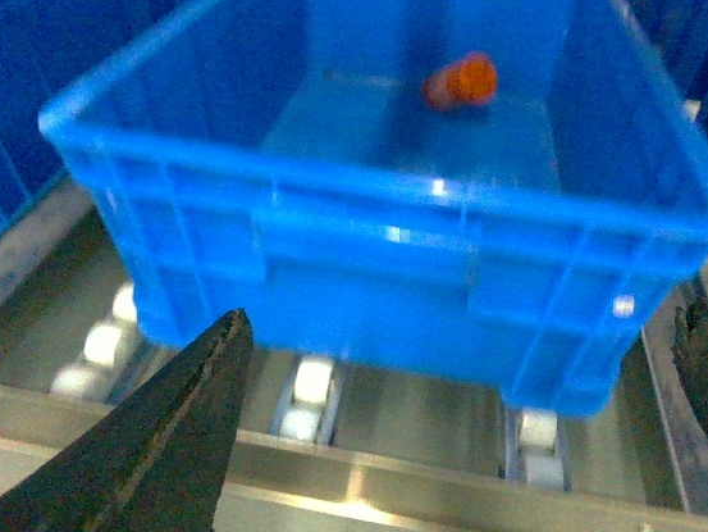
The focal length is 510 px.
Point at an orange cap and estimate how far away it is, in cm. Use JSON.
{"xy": [462, 82], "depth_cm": 53.3}
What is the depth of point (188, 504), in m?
0.078
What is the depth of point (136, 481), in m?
0.064
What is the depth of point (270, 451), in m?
0.286
